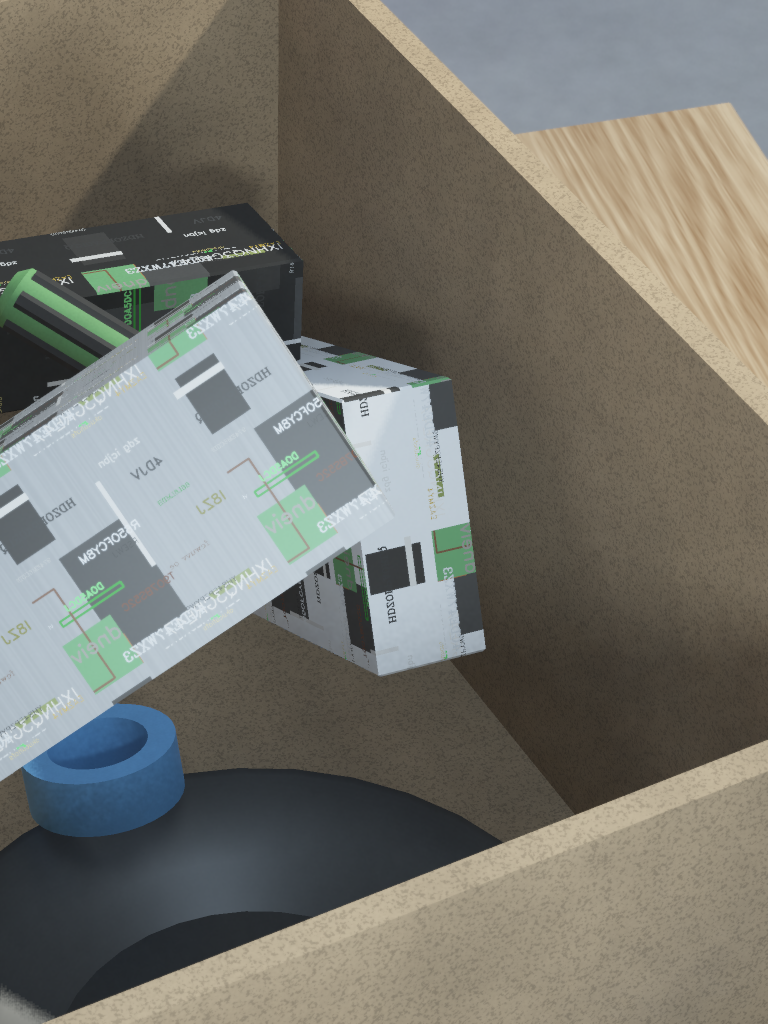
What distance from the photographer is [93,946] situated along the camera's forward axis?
1.022 meters

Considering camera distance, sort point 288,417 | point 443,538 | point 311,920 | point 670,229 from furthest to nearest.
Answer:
point 670,229 → point 443,538 → point 288,417 → point 311,920

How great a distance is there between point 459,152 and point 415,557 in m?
0.123

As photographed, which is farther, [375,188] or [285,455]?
[375,188]

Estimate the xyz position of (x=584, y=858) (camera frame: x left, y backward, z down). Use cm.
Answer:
(-4.7, -77.3, 8.1)

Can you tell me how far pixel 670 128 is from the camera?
1383mm

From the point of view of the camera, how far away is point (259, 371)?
807 millimetres

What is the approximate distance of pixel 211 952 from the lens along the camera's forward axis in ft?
3.359

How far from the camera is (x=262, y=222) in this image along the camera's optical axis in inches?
41.26

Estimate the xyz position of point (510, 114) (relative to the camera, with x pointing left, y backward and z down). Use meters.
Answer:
(-0.097, -2.554, -0.305)

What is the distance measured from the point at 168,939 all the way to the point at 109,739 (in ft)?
0.232

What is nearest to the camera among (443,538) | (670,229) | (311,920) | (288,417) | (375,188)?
(311,920)

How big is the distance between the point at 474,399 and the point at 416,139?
8.4 centimetres

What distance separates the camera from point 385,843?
1.045m

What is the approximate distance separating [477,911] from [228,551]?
112mm

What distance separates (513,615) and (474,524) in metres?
0.032

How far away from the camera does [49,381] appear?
1.009 metres

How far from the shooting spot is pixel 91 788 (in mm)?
1020

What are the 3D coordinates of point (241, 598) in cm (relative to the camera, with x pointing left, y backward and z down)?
(3.5, -81.3, 2.1)

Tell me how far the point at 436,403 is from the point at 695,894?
228 mm

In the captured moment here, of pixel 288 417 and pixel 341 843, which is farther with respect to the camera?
pixel 341 843

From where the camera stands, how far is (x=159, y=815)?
1033mm
